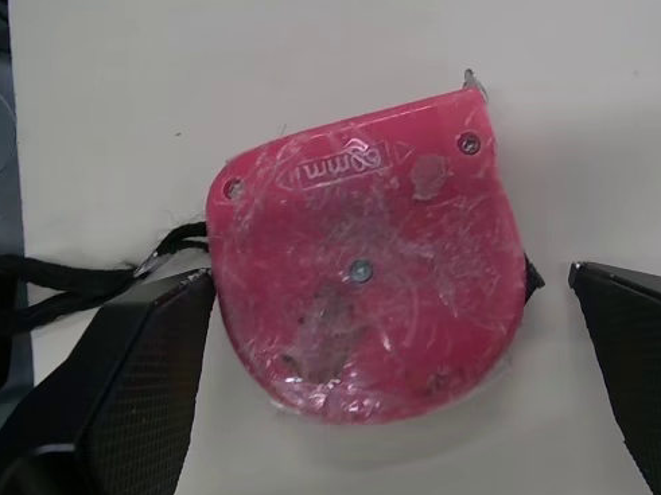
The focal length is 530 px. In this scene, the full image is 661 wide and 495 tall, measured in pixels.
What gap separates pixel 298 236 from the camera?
3.70 inches

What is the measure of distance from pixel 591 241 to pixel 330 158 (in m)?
0.058

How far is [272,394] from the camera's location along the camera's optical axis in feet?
0.300

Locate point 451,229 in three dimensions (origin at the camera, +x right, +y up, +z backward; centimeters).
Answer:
(2.1, 0.3, -9.0)

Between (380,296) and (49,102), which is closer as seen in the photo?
(380,296)

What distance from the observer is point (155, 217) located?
0.122 metres

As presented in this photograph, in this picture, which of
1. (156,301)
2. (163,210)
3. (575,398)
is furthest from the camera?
(163,210)

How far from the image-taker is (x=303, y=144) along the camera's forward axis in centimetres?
9.6

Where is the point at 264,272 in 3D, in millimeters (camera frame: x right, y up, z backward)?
(-12, -4, -95)

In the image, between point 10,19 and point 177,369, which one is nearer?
point 177,369

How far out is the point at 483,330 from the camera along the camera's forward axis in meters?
0.088

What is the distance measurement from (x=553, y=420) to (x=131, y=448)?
0.077 m

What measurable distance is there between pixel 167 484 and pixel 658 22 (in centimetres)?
13.6

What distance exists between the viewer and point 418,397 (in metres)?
0.088

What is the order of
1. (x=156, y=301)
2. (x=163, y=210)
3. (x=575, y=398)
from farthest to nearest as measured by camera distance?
(x=163, y=210) > (x=575, y=398) > (x=156, y=301)

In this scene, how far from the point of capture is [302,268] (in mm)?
93

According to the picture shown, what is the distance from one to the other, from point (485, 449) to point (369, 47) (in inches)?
3.56

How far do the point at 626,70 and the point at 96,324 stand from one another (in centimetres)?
11.7

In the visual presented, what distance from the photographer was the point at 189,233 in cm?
11.5

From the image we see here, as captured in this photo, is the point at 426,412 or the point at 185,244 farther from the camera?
the point at 185,244

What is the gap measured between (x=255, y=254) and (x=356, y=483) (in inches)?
1.96

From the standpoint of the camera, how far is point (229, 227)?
0.097 metres

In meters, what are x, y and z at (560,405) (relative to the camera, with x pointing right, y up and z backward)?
(0.045, -0.031, -0.102)
